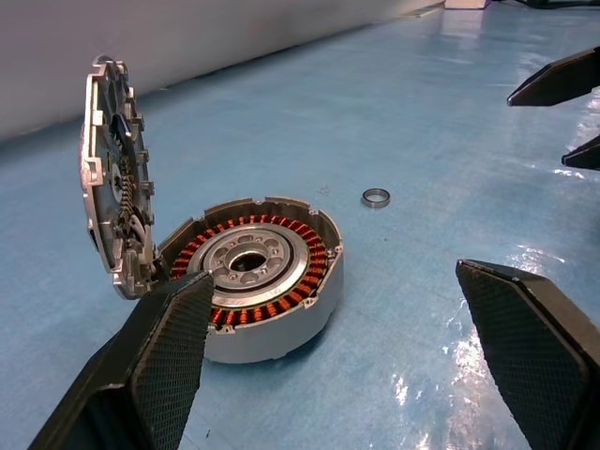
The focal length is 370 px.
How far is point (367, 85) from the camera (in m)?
0.45
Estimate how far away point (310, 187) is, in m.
0.27
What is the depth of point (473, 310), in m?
0.10
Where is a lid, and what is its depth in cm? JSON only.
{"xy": [117, 187], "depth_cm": 12.1}
